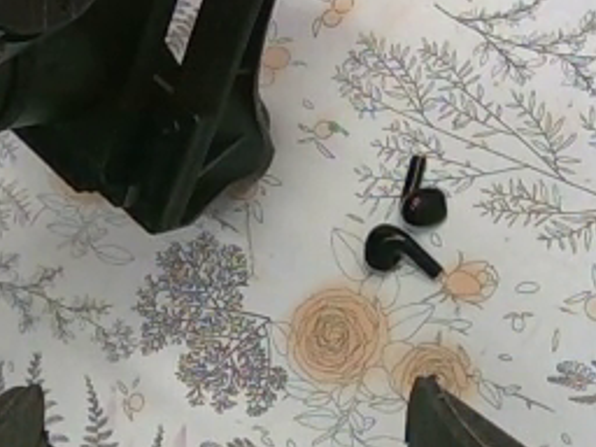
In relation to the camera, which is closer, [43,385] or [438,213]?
[438,213]

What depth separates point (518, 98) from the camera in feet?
1.211

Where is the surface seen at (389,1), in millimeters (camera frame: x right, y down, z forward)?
(38, -94, 400)

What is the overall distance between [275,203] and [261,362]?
0.221 feet

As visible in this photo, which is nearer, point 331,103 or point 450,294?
point 450,294

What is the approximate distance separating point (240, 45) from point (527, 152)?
0.425 feet

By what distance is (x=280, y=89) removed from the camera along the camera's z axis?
40.4 centimetres

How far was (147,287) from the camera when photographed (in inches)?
15.59

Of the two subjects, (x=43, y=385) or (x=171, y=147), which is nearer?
(x=171, y=147)

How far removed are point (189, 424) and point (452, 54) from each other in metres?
0.186

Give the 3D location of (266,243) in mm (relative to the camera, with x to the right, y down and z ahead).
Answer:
(-14, 9, 385)

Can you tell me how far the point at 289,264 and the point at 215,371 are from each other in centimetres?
5.4

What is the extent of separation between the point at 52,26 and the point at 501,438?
5.03 inches

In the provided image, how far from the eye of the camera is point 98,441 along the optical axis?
1.251ft

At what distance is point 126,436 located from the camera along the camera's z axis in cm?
37.8

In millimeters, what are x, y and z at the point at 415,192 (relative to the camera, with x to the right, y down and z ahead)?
(45, -12, 360)

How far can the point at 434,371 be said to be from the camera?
34.7 centimetres

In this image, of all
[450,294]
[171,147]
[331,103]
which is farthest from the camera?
[331,103]

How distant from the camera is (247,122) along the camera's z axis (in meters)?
0.349

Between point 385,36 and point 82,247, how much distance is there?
0.534 ft

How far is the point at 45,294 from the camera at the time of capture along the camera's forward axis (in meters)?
0.412

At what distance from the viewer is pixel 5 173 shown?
0.439 meters

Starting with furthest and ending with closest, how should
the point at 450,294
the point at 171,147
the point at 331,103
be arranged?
the point at 331,103 > the point at 450,294 > the point at 171,147
